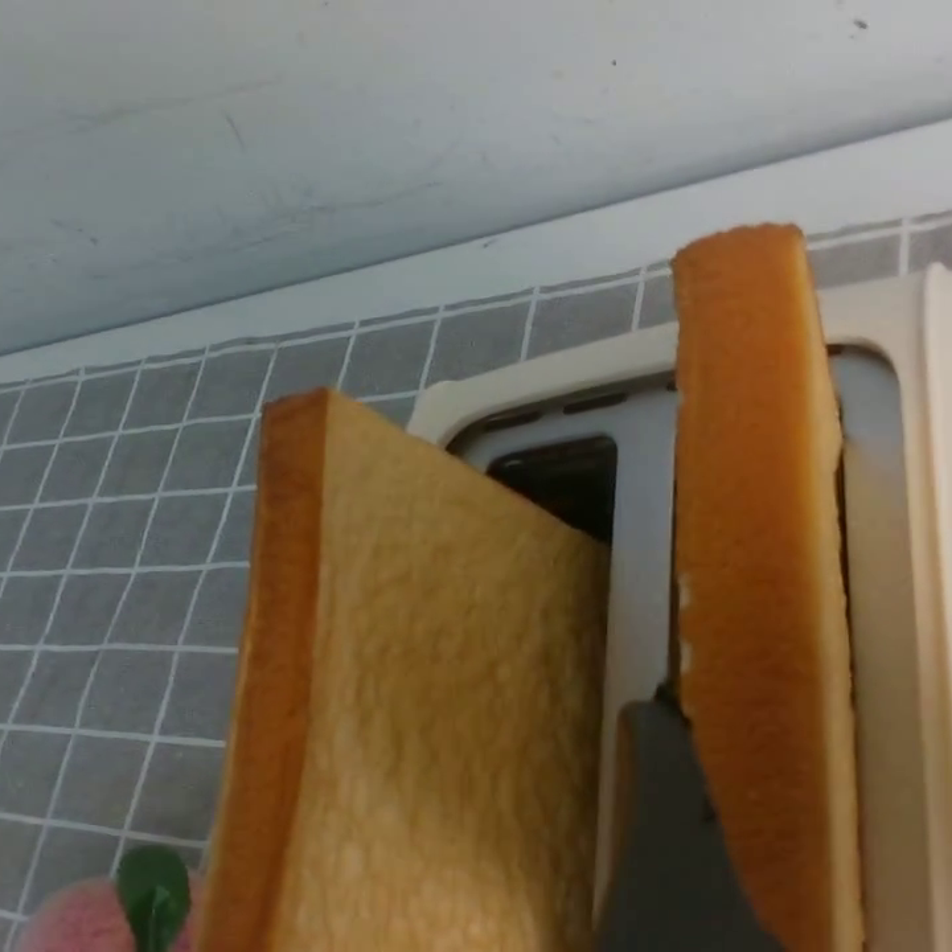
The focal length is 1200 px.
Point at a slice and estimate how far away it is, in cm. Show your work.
Position in the image: (762, 596)
Opposite edges: (678, 594), (842, 587)
Apparent size = √((842 − 678)² + (594 − 587)²) = 164 px
Real size ≈ 1.9 cm
Depth = focal length × real size / apparent size = 1200 × 1.9 / 164 = 13.9 cm
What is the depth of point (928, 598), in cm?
17.7
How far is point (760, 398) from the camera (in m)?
0.150
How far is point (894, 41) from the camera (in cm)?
40.8
